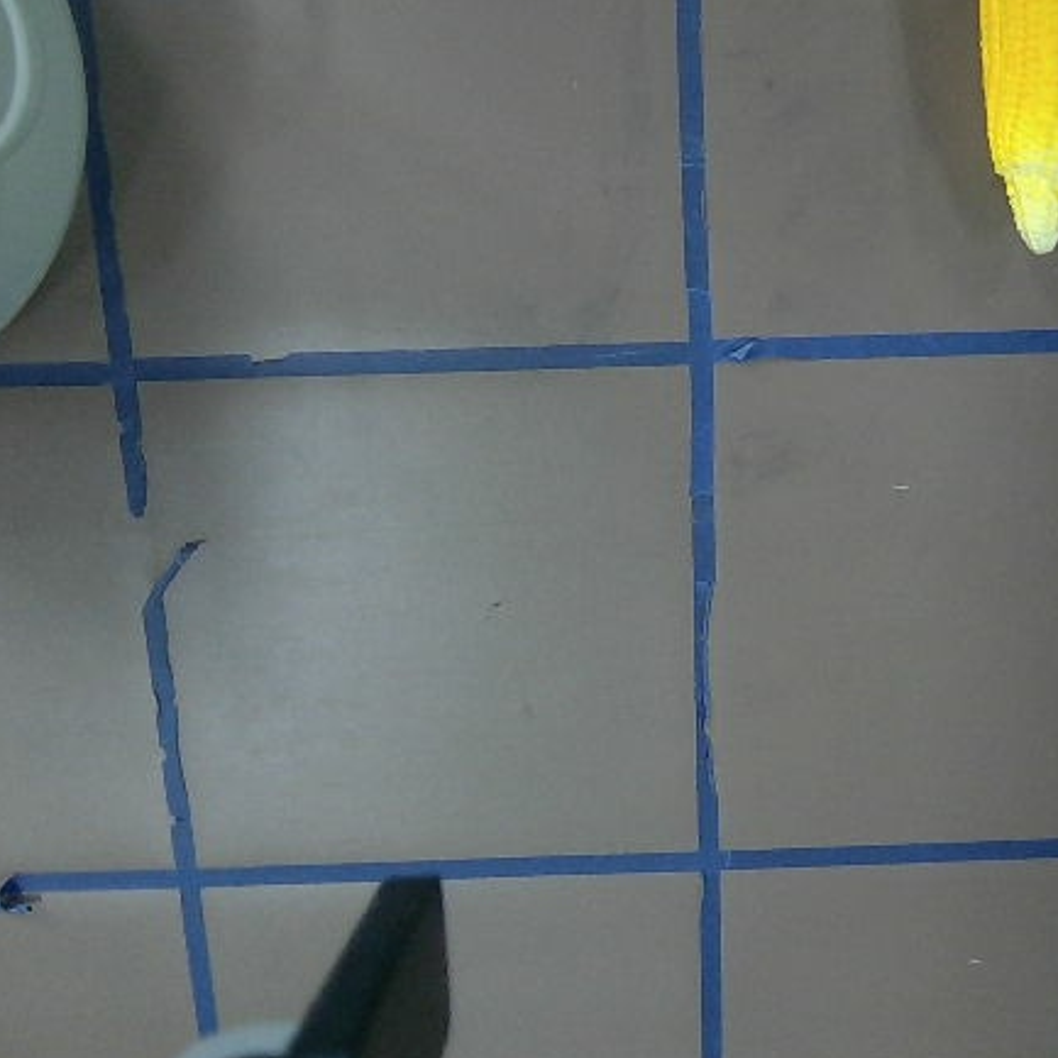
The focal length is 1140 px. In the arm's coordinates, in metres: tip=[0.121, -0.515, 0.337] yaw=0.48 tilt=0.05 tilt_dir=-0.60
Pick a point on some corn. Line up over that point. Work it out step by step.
Corn: pixel (1044, 45)
Where the gripper would land: (713, 504)
Error right in the picture ≈ 0.126 m
Error up in the picture ≈ 0.177 m
Picture right, in the arm's axes = (cos(yaw), sin(yaw)) = (cos(0.48), sin(0.48)) = (0.887, 0.462)
Picture up, in the arm's axes = (-sin(yaw), cos(yaw)) = (-0.462, 0.887)
Move = error right × picture right + error up × picture up = 0.126 × (0.887, 0.462) + 0.177 × (-0.462, 0.887) = (0.030, 0.215) m
New position = tip + move = (0.121, -0.515) + (0.030, 0.215) = (0.151, -0.300) m
Length of the move = √(0.030² + 0.215²) = 0.217 m
Lined up before the move (within 0.02 m)? 0.217 ≥ 0.02, so no
